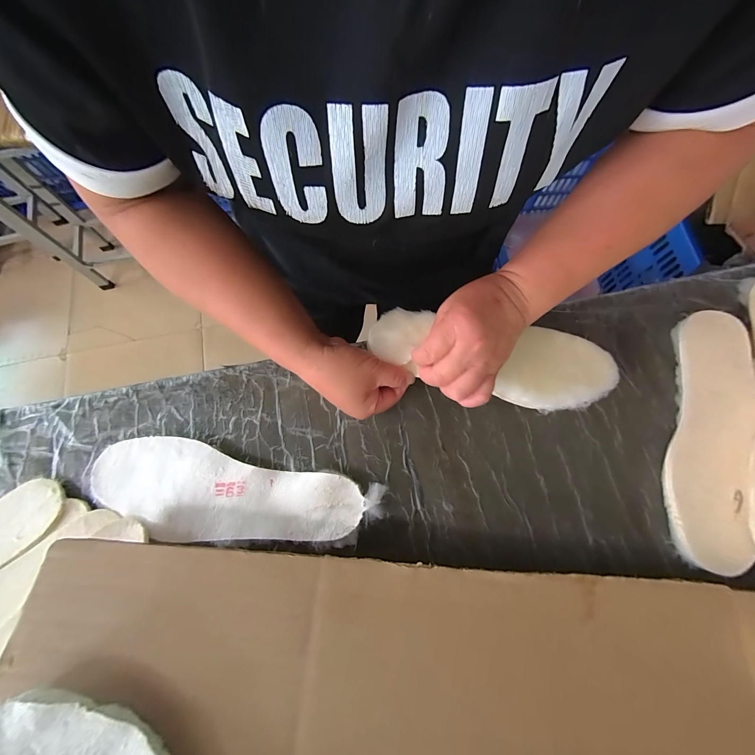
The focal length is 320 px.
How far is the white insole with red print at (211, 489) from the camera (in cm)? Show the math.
Opposite edges: (89, 489), (360, 491)
Actual size ≈ 27.2 cm
Size in the image = sqrt((360 - 89)^2 + (491 - 489)^2) = 271 px
Depth = focal length * actual size / size in the image = 320 * 27.2 / 271 = 32.1 cm
